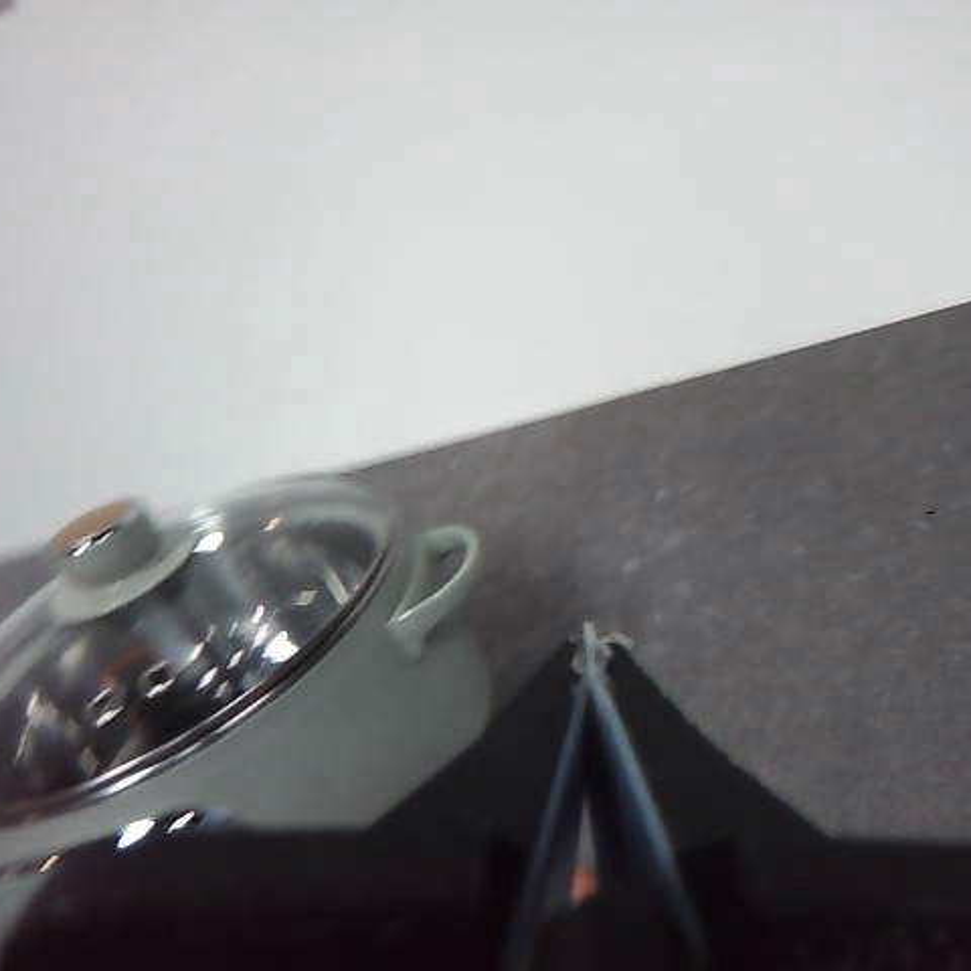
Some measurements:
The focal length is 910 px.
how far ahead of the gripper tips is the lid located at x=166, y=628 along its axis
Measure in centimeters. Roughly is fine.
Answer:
30
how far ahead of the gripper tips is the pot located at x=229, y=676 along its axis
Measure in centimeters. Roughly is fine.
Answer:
31
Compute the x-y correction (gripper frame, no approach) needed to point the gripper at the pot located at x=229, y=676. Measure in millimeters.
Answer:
left 200 / down 206
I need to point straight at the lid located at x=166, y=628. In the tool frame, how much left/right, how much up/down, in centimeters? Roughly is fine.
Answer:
left 23 / down 17
